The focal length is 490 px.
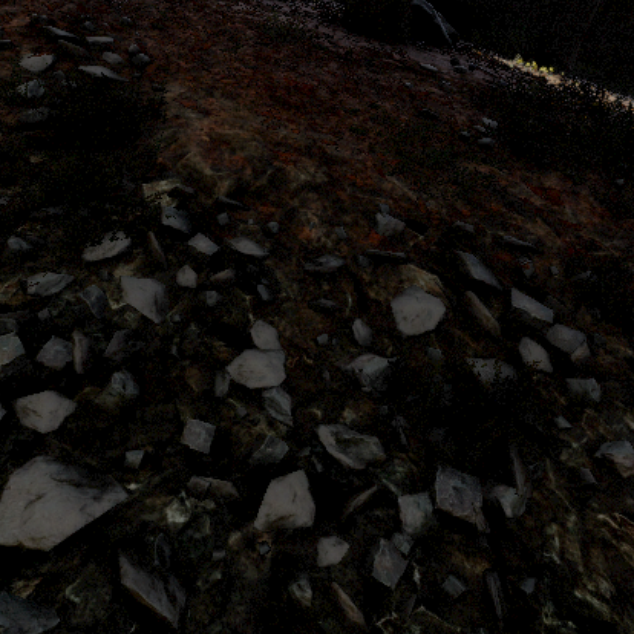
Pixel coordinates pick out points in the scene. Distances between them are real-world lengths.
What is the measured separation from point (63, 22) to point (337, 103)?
1.65m

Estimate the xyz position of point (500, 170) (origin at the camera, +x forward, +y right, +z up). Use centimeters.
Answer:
(250, 91, 74)

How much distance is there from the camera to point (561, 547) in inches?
52.8

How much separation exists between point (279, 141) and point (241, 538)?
168 centimetres

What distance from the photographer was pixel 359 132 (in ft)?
7.86

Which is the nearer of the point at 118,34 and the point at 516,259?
the point at 516,259

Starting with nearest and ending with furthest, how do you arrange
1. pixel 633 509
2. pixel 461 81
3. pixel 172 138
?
pixel 633 509 → pixel 172 138 → pixel 461 81

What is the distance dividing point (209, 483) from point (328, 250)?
0.95m

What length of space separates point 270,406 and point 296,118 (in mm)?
1607

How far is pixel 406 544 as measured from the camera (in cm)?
120

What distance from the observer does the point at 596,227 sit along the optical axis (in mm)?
2369

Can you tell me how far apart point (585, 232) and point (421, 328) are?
1175mm

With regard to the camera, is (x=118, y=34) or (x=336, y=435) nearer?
(x=336, y=435)

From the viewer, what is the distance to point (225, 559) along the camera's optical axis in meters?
1.10

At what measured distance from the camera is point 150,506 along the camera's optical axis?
112 centimetres

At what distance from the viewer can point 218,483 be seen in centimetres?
117

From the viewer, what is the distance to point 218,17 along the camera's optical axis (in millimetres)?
3115

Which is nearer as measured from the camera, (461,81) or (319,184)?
(319,184)

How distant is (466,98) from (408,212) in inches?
59.7

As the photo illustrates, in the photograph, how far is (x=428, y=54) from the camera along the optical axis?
4028mm

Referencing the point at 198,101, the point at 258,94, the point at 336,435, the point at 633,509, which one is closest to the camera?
the point at 336,435

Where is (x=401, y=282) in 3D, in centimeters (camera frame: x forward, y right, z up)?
(180, 30, 13)

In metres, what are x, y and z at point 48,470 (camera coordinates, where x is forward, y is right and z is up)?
(1.08, -0.60, -0.34)
